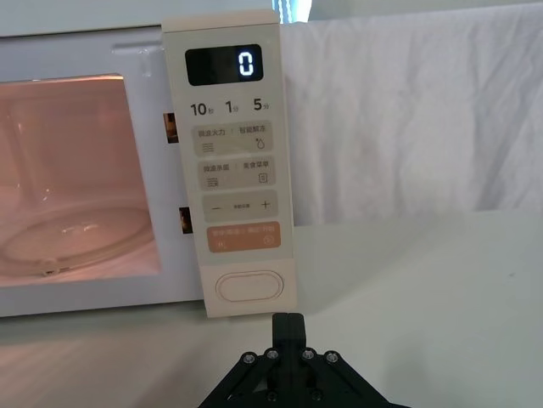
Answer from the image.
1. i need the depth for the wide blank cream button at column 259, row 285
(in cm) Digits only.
28.4
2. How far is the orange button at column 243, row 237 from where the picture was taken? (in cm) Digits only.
26.9
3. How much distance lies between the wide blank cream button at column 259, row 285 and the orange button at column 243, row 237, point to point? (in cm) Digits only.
4.6
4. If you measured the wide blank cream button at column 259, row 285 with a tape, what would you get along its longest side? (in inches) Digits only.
2.2
